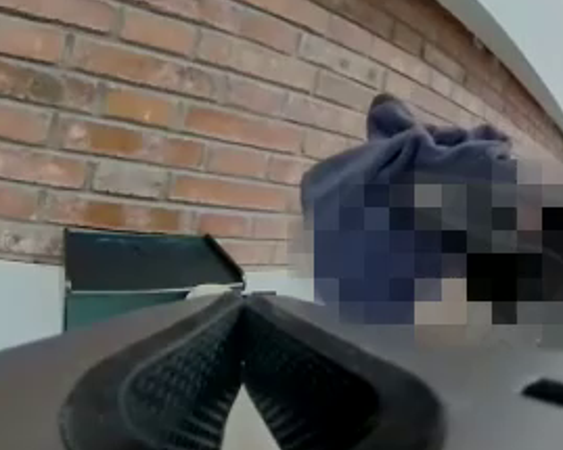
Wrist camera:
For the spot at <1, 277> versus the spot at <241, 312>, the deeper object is the spot at <1, 277>.
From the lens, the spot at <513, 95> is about 105.5 cm away.
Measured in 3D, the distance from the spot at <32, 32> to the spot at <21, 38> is 1.7 cm.
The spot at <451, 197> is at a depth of 18.1 cm.
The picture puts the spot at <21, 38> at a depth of 28.7 cm.
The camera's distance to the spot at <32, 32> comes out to 29.0 cm.
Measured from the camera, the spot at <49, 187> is 39.4 cm away.
